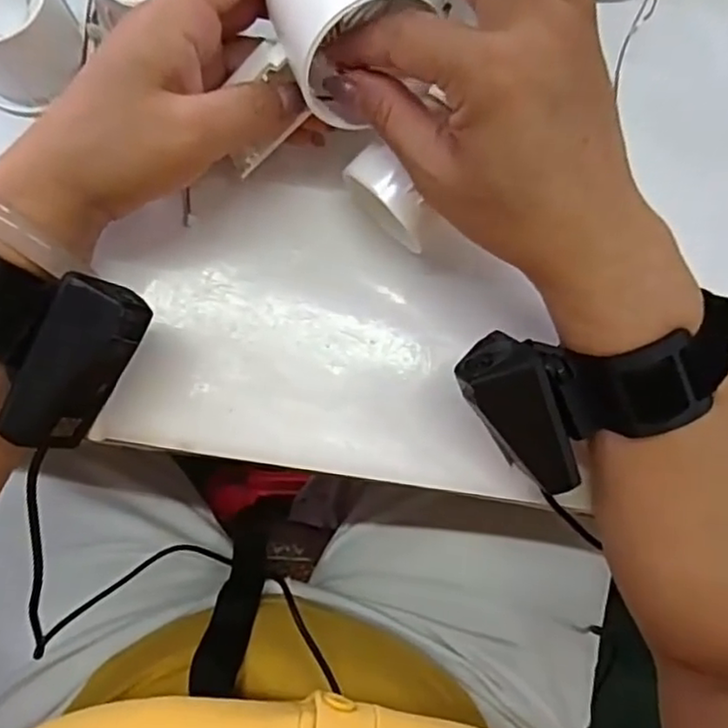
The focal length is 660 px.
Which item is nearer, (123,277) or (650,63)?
(123,277)

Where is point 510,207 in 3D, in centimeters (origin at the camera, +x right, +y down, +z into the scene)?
(4.9, -5.3, 22.3)

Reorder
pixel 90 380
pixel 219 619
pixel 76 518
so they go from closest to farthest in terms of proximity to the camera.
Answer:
pixel 90 380 → pixel 219 619 → pixel 76 518

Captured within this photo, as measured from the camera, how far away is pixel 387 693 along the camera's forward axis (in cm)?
36.3

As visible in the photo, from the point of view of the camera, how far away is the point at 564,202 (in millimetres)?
217

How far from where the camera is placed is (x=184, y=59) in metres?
0.243

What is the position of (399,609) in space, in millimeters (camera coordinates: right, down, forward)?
(23, 167, 445)

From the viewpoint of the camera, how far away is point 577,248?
0.739 feet

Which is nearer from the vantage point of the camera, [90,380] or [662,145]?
[90,380]

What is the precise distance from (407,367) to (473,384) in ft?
0.215

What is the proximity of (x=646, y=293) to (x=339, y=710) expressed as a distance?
187 millimetres

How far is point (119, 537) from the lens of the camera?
448mm

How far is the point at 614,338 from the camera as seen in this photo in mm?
239

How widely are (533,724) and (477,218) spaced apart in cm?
35.3

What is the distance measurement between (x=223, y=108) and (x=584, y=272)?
144mm

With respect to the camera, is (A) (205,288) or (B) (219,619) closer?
(A) (205,288)

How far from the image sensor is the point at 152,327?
1.003 ft

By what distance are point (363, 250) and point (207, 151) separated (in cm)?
9.8

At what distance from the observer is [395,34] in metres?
0.227

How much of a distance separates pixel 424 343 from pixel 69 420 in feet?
0.531

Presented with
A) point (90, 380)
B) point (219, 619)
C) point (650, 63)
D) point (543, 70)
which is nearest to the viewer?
point (543, 70)

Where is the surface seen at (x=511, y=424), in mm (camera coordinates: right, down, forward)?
(58, 24, 261)

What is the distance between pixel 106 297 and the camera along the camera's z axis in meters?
0.238
